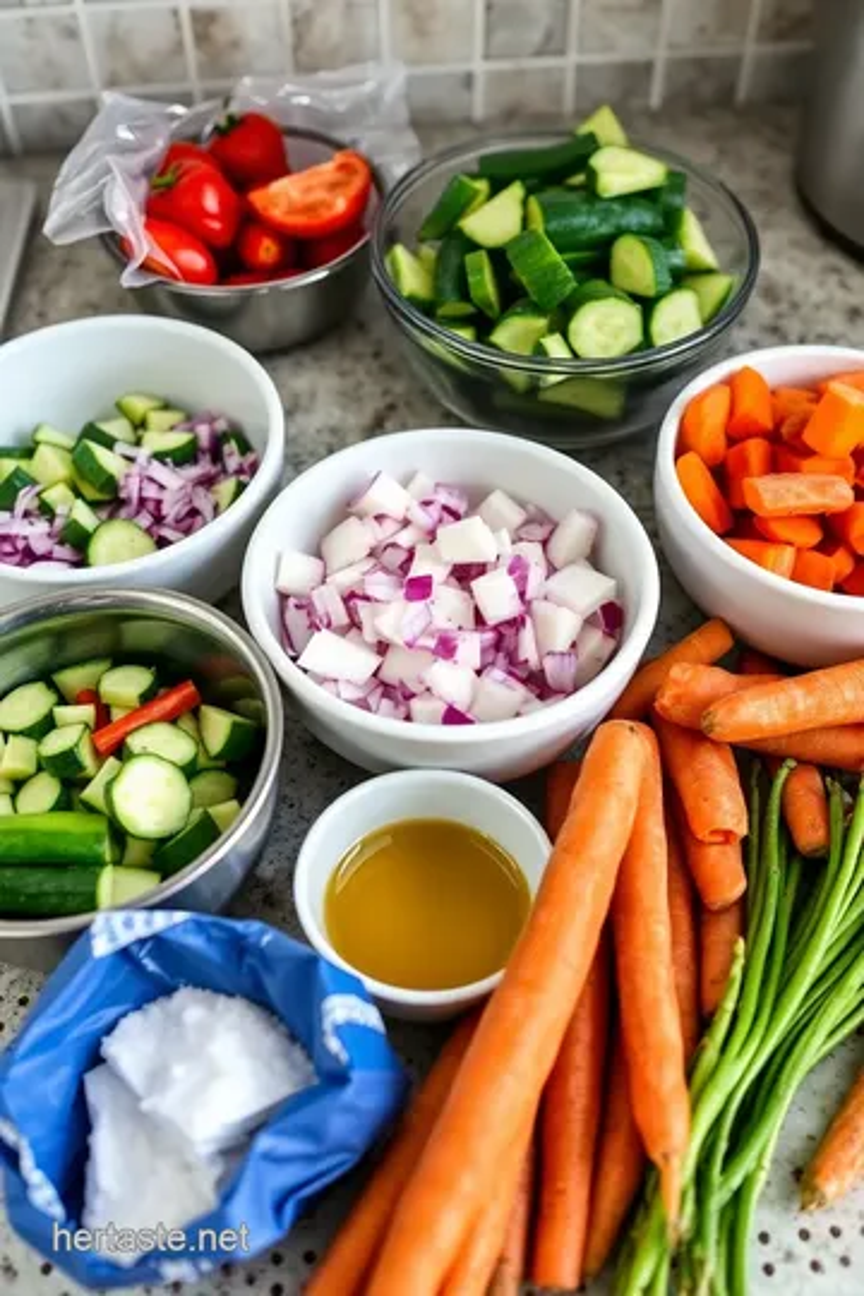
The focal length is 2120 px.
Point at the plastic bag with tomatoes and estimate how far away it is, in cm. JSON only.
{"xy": [246, 157], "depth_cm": 94.7}
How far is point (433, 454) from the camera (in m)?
0.86
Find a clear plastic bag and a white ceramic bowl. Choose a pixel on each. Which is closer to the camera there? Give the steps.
Clear plastic bag: pixel (154, 126), depth ≈ 97.5 cm
White ceramic bowl: pixel (478, 476), depth ≈ 86.9 cm
Depths: 86.9 < 97.5
Closer: white ceramic bowl
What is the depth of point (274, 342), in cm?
95.4
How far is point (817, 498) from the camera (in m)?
0.82
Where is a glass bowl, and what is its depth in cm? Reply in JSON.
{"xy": [526, 378], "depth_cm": 86.9}
